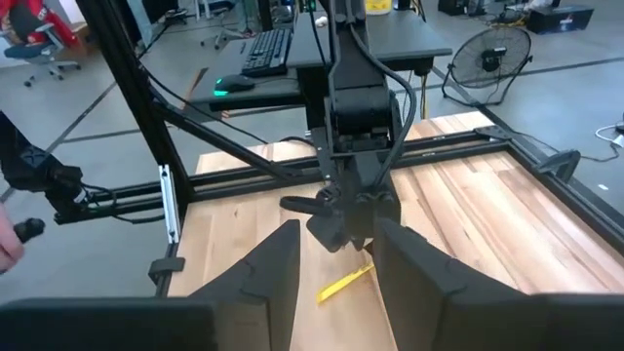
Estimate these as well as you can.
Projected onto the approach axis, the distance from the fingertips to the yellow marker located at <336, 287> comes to 30.5 centimetres.
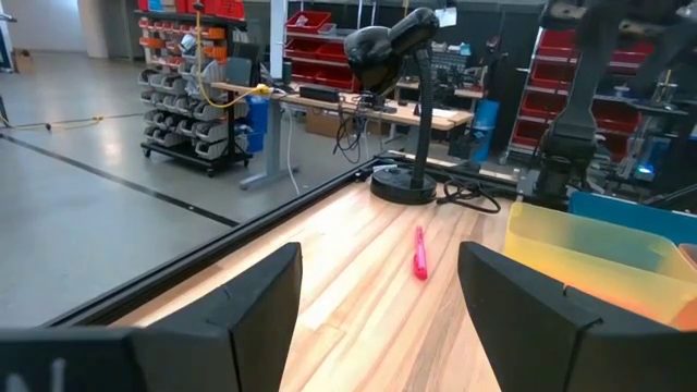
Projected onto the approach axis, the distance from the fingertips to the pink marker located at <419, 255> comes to 30.5 centimetres.
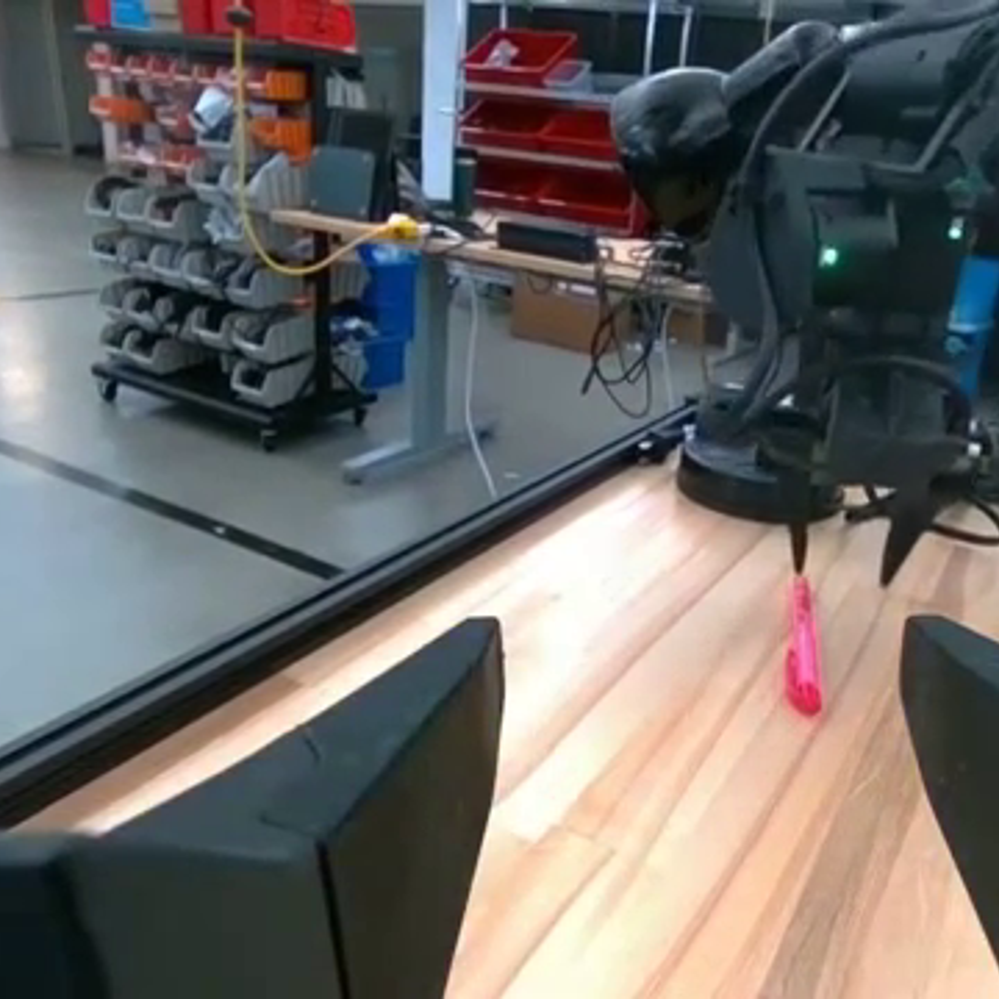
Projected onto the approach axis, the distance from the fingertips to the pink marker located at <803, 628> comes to 33.3 centimetres.
